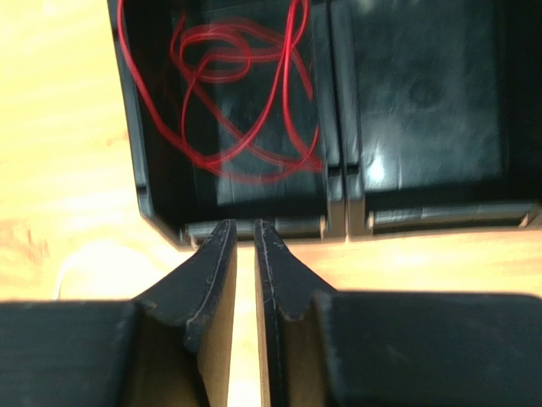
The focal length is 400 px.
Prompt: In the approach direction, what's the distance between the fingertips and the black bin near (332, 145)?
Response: 6.8cm along the approach axis.

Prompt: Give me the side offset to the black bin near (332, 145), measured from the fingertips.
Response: Roughly 4.7cm right.

